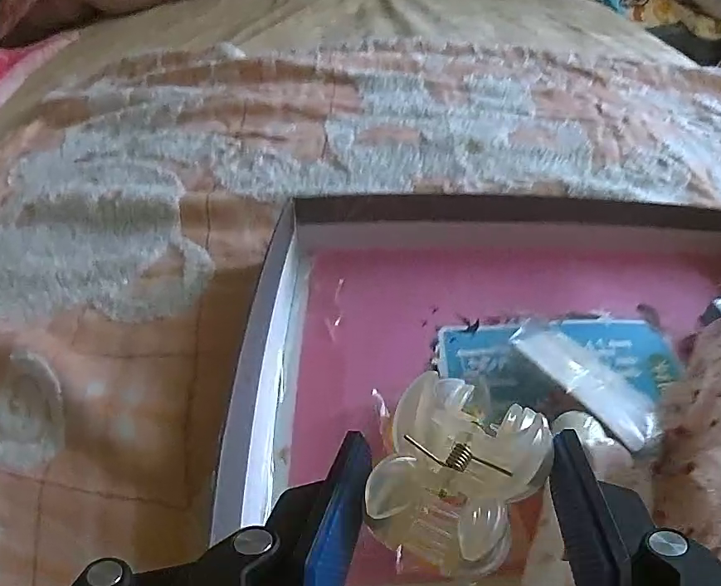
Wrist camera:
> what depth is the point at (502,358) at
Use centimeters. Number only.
23.1
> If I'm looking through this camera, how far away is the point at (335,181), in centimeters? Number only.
35.3
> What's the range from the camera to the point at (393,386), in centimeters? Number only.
22.7
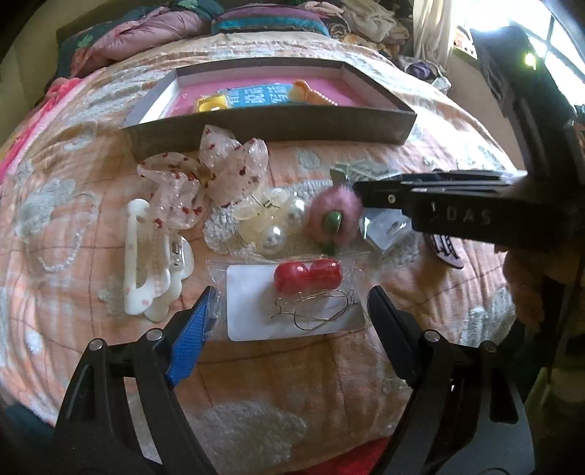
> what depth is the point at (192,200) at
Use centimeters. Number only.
11.9
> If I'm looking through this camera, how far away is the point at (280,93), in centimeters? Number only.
25.9
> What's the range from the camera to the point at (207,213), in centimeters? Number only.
14.9
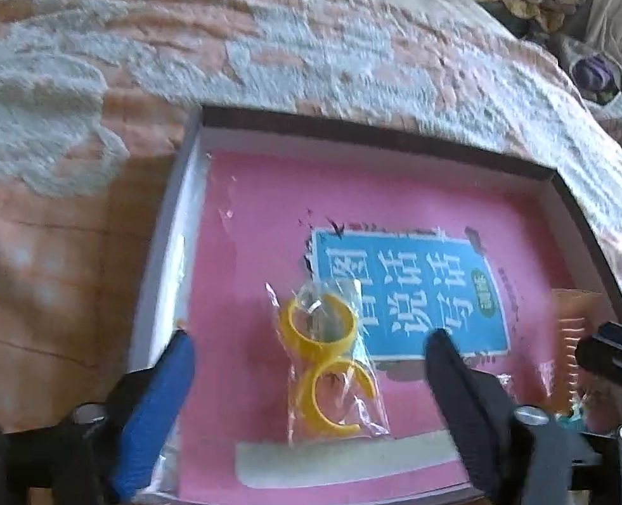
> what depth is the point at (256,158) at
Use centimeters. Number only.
26.0
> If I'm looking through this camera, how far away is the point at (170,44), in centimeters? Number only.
32.2
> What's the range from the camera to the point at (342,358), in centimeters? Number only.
17.8
